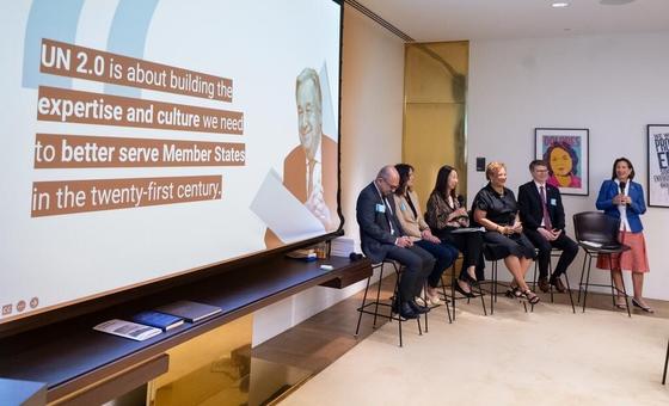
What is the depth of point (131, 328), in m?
1.955
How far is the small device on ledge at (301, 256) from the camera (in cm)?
350.4
